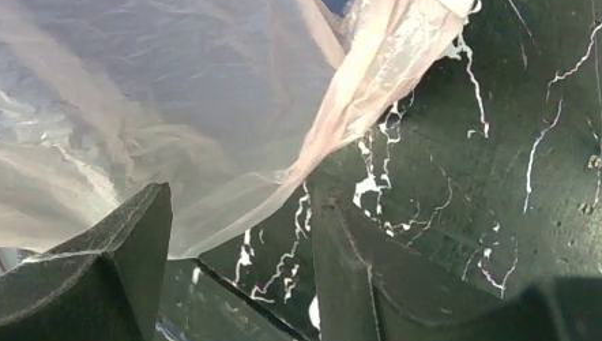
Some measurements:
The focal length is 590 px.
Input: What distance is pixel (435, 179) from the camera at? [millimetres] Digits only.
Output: 308
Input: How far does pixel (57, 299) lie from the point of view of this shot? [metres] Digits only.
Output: 0.076
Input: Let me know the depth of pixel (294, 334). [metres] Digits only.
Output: 0.384
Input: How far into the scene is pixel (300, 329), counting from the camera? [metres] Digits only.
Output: 0.376
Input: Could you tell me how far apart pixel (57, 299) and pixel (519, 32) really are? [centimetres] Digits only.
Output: 25.0
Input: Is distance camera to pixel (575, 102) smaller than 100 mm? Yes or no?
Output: No
